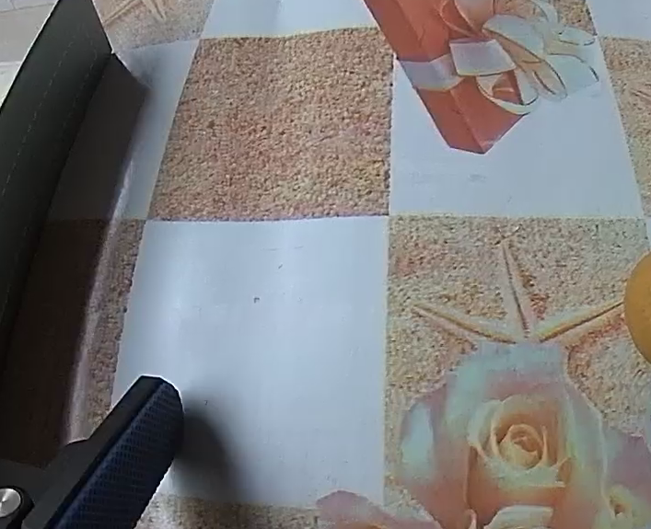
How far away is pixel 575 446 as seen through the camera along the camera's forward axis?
103 mm

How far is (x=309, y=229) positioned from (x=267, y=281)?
0.62 inches

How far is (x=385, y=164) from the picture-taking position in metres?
0.138

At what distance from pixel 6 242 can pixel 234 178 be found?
0.063 meters

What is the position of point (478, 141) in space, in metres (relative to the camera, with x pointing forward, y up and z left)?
(0.137, 0.031, -0.038)

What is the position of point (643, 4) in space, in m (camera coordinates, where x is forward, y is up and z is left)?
(0.154, 0.087, -0.104)

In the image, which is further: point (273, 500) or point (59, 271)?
point (59, 271)

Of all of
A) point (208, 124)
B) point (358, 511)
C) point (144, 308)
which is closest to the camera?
point (358, 511)

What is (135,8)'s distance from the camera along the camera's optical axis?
18.3cm

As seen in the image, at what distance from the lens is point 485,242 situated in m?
0.125

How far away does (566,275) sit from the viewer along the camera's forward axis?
11.9 centimetres

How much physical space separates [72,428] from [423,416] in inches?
3.14

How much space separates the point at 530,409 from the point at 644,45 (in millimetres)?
119

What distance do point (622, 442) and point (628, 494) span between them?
1.1 cm

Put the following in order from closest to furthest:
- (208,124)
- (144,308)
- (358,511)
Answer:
(358,511), (144,308), (208,124)

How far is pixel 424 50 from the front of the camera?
15.3 centimetres

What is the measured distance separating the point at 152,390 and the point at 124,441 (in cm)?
1.6

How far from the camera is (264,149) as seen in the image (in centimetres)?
14.7

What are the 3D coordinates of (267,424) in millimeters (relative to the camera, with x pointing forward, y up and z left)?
(115, -33, 13)

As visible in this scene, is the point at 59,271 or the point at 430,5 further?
the point at 430,5

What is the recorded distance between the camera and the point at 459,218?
12.9 centimetres

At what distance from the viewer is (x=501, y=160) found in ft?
0.439

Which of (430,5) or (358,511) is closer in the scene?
(358,511)
